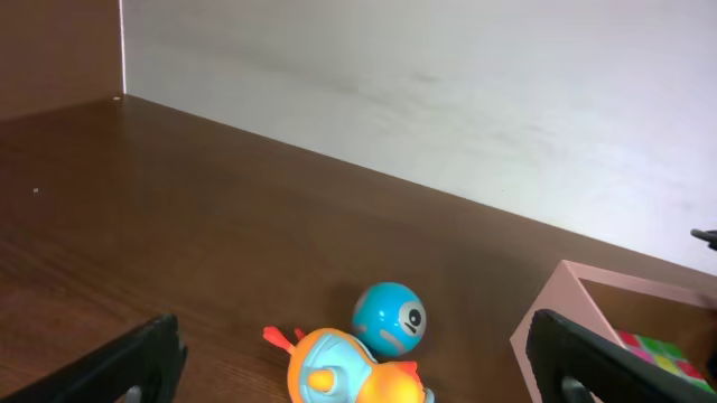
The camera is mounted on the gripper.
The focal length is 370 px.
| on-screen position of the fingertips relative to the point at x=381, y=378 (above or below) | above |
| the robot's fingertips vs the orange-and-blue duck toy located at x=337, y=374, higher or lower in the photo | higher |
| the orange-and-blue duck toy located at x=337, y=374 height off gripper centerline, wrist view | down 12.0 cm |
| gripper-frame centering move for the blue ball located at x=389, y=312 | right 2.3 cm and down 12.4 cm |
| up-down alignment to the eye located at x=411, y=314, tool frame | down 12.7 cm |
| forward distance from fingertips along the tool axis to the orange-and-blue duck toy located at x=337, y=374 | 8.2 cm |
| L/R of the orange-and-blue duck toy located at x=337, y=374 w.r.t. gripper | left |
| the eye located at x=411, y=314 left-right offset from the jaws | right 4.0 cm |
